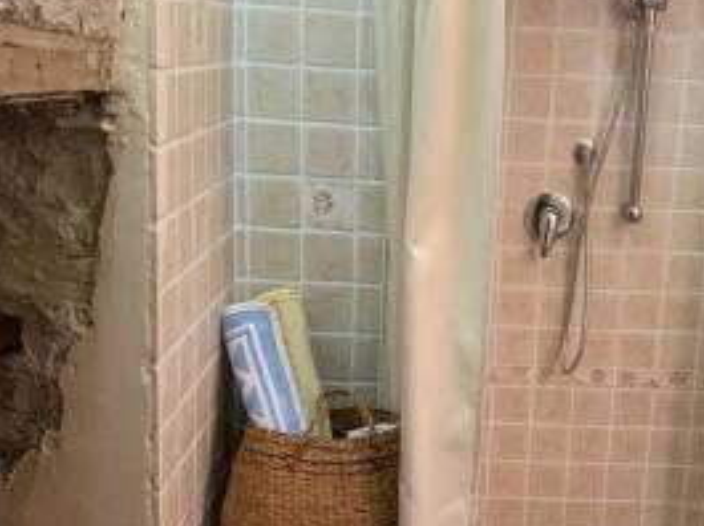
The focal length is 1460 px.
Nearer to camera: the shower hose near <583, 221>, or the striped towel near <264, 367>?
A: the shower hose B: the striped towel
B

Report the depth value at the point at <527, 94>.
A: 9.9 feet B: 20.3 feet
A

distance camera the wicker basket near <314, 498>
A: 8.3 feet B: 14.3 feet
A

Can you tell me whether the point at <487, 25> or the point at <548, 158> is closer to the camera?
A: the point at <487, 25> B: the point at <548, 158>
A

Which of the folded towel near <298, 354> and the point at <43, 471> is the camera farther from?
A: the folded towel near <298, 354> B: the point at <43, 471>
A

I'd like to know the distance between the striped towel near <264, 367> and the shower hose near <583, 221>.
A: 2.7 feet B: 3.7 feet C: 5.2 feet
A

